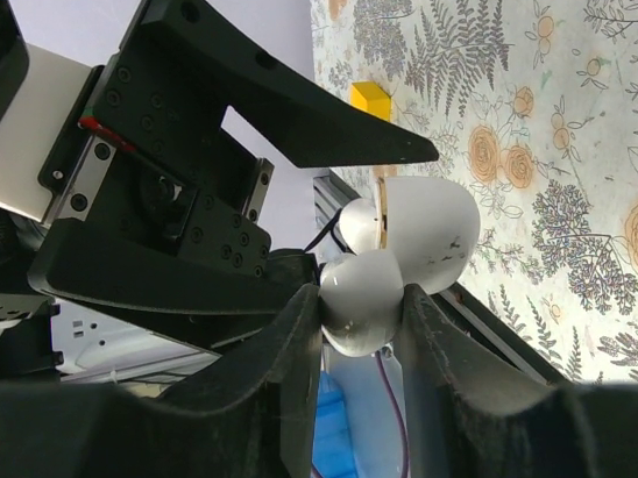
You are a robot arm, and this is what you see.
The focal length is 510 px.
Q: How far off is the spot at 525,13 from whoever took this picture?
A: The depth is 27.2 centimetres.
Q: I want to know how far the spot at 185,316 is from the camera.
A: I'd estimate 19.3 centimetres.
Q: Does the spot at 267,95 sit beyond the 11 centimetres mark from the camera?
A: yes
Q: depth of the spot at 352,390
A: Looks like 84.4 centimetres.
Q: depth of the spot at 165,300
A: Somewhere near 16.7 centimetres.
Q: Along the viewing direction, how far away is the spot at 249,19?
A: Around 73.9 centimetres.
